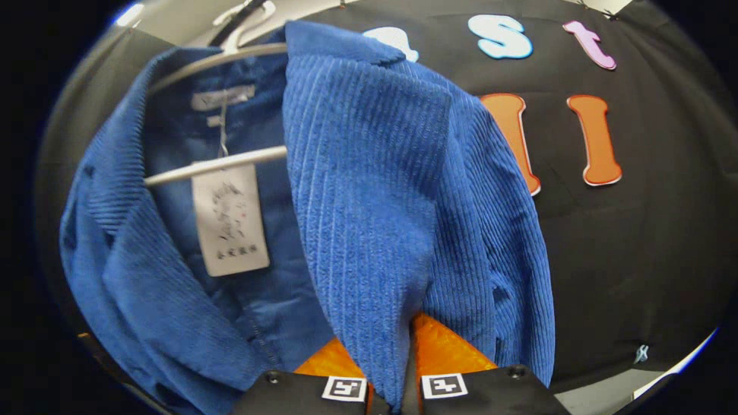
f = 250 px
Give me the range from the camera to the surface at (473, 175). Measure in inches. 6.4
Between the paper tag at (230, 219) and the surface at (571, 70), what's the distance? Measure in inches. 36.7
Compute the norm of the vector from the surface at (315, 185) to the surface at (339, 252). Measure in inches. 1.1
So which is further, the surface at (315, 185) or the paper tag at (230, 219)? paper tag at (230, 219)
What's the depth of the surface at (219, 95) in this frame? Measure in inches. 5.7
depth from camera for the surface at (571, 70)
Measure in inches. 17.2
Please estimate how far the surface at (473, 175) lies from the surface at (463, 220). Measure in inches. 1.8
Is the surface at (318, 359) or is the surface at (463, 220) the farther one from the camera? surface at (463, 220)
